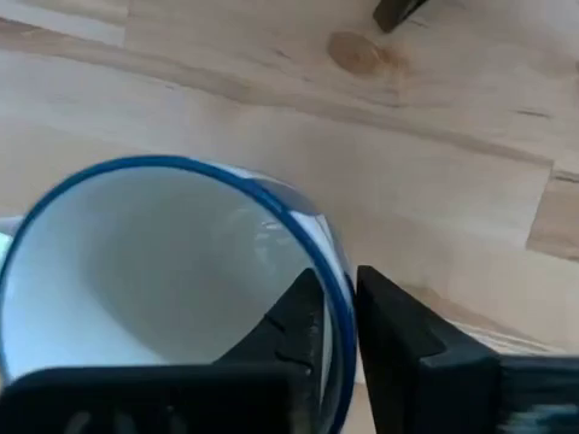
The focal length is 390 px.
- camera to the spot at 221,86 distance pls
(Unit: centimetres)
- ~18.3 cm
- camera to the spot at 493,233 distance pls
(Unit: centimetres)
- ~18.3 cm
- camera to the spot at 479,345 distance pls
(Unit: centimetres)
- ~6.3 cm
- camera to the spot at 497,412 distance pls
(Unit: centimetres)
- ~4.1 cm
